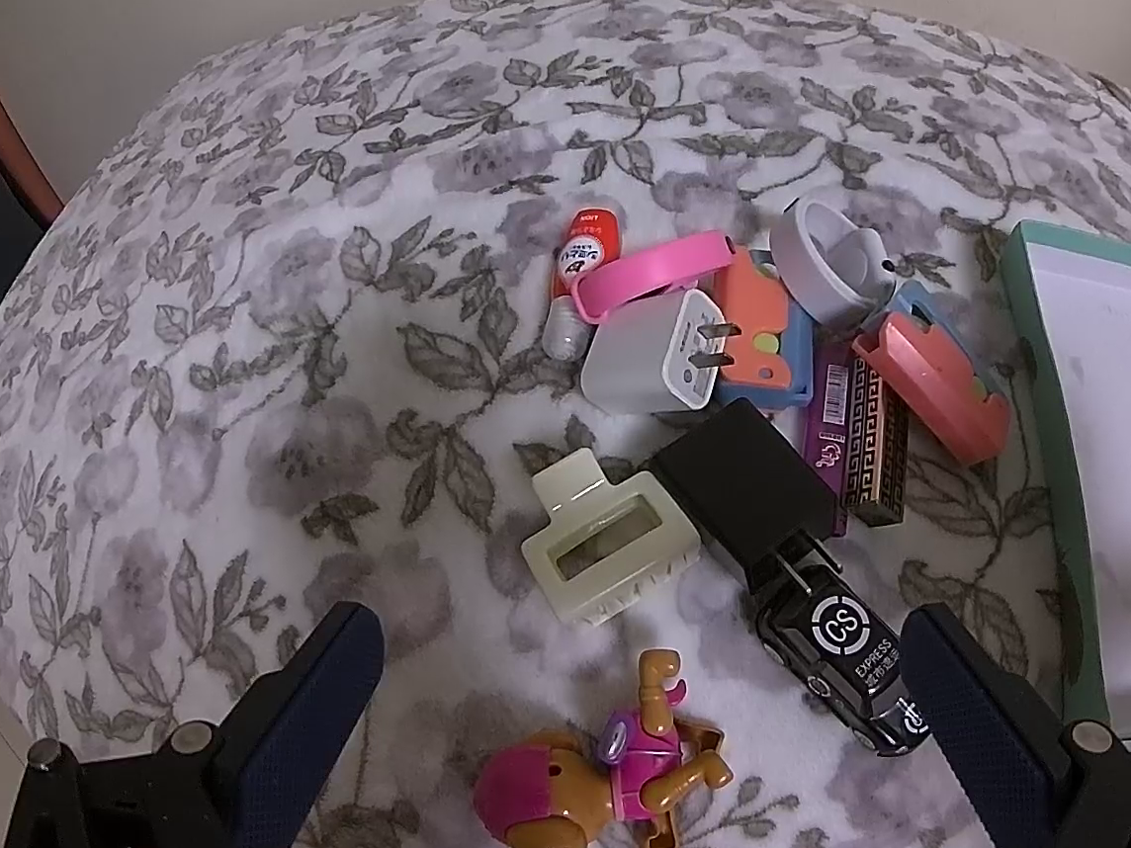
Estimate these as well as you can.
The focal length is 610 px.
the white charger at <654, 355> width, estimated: 49mm
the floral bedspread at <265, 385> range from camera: 260mm
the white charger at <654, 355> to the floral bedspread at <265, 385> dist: 199mm
